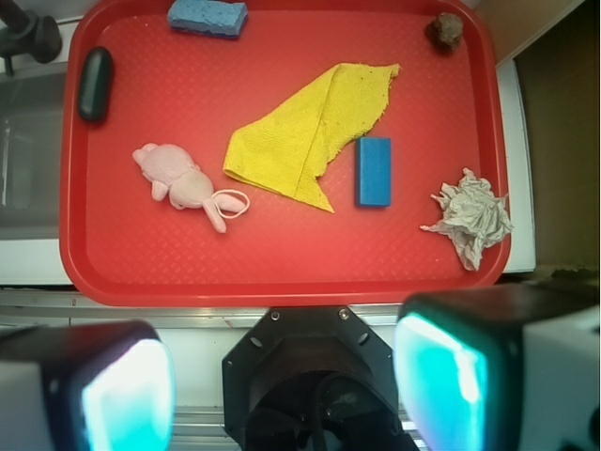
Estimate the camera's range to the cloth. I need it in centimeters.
Somewhere near 26.8cm.
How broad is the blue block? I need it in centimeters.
roughly 3.2cm
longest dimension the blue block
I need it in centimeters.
I'd guess 6.2cm.
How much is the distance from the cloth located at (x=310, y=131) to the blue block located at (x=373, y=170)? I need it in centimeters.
Straight line: 6.6cm.
